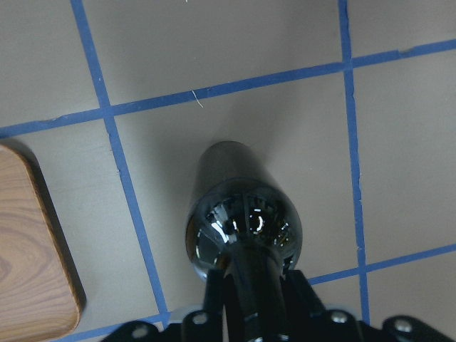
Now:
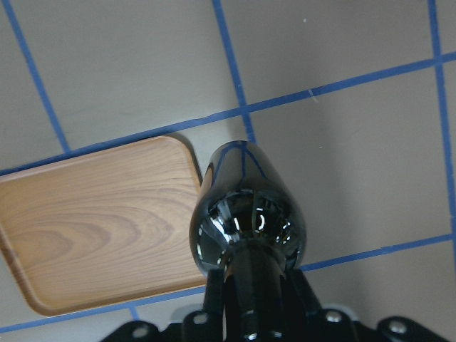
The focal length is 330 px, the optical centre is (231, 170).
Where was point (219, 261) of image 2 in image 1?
moved
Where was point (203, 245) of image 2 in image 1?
moved
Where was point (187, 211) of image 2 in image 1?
[30, 243]
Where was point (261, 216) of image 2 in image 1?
moved
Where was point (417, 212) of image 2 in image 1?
[322, 243]
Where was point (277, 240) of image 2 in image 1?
moved
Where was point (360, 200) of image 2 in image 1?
hidden
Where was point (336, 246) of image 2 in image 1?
hidden
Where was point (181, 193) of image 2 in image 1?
[21, 219]
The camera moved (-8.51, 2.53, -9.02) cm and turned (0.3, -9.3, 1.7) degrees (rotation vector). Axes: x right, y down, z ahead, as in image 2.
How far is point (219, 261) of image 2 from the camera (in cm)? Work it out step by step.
In image 1: it moved, so can't triangulate
Estimated depth ≈ 18.2 cm
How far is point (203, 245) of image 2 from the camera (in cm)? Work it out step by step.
In image 1: it moved, so can't triangulate
Estimated depth ≈ 18.8 cm
